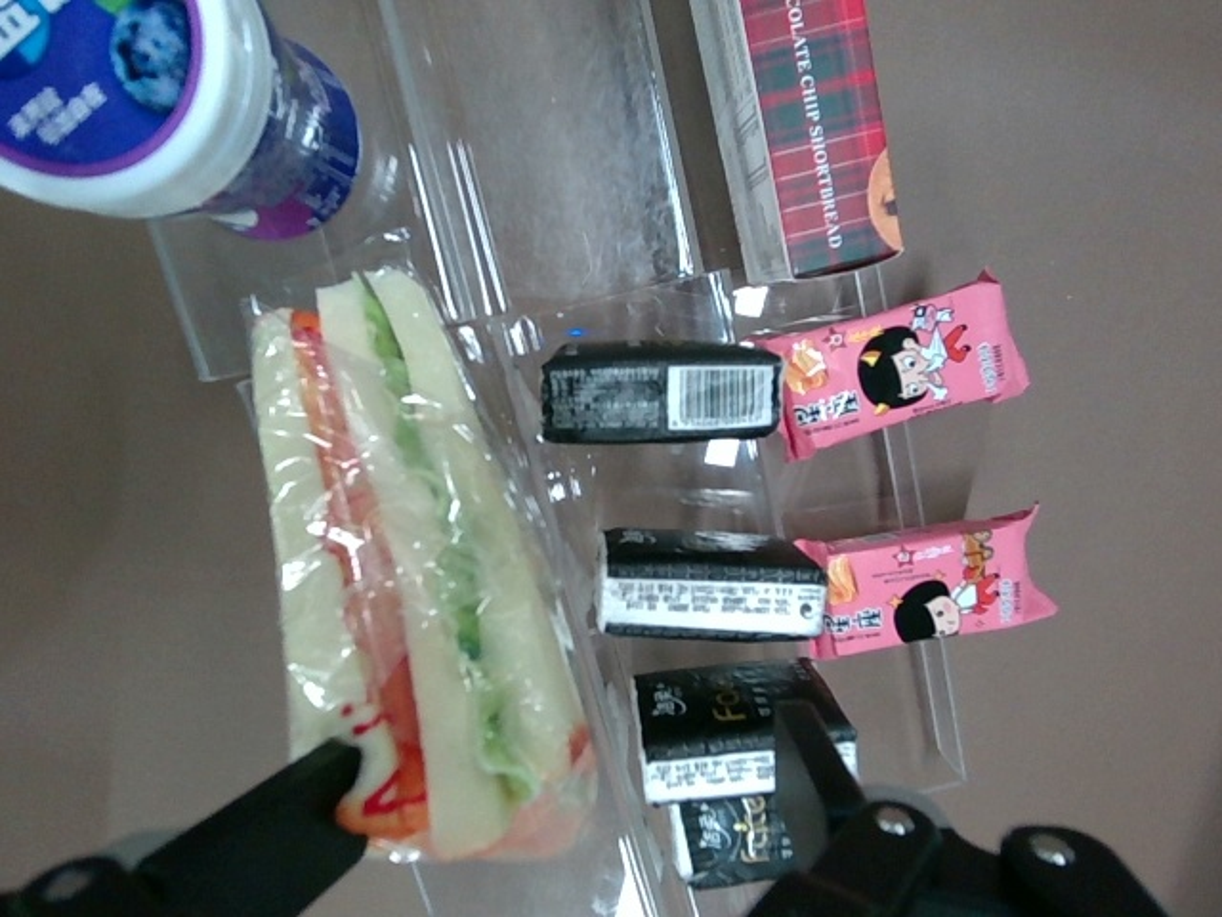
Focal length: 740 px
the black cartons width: 4 cm.
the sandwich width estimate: 5 cm.
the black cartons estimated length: 7 cm.
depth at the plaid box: 24 cm.
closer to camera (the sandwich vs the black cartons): The sandwich.
